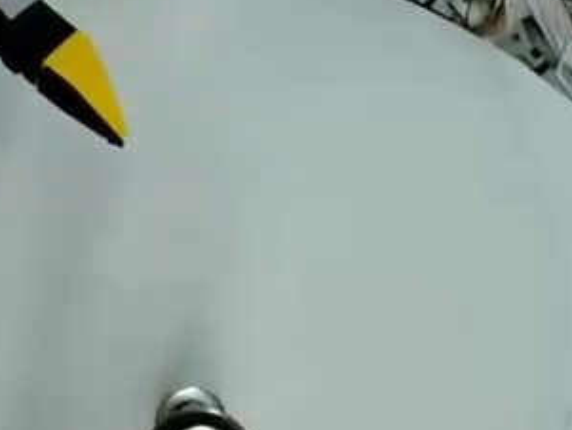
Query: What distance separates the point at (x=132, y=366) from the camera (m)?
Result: Maybe 0.187 metres.
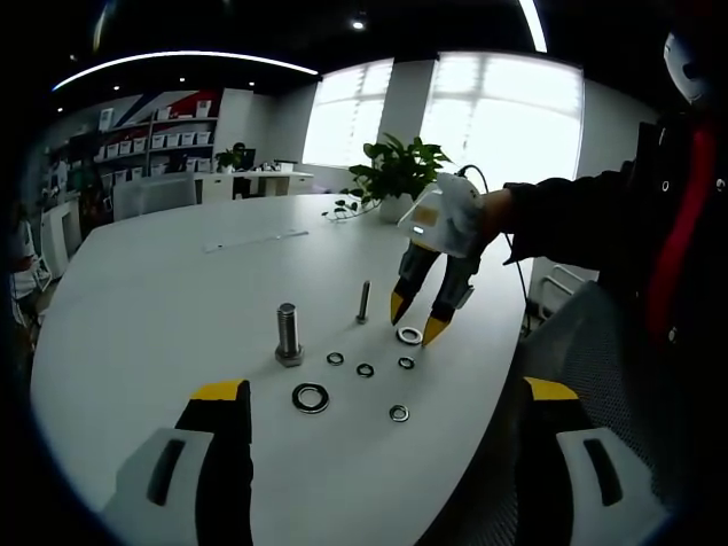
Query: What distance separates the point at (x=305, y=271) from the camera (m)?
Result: Maybe 0.454 metres.
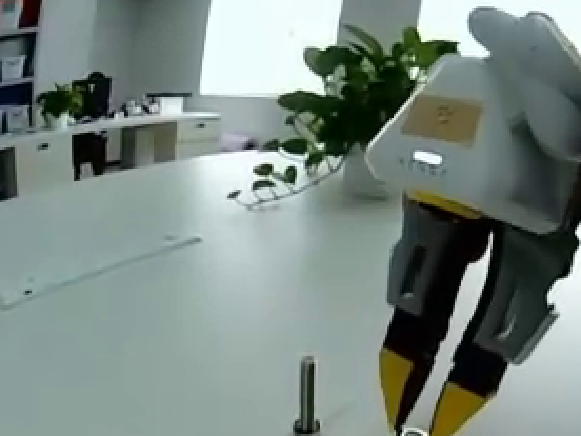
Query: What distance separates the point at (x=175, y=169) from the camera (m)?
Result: Maybe 1.150 metres.
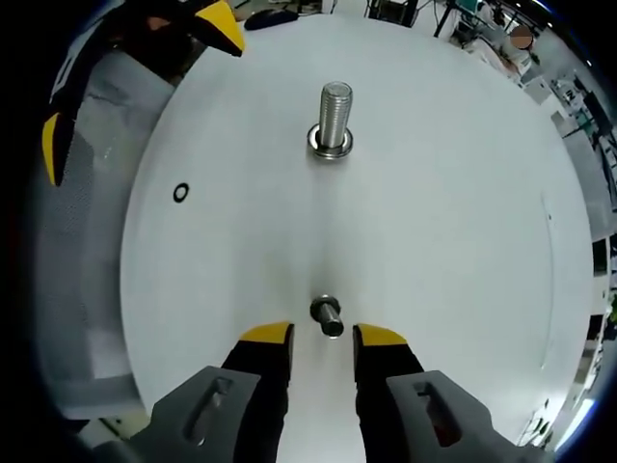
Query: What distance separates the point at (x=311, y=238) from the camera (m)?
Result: Maybe 0.146 metres.
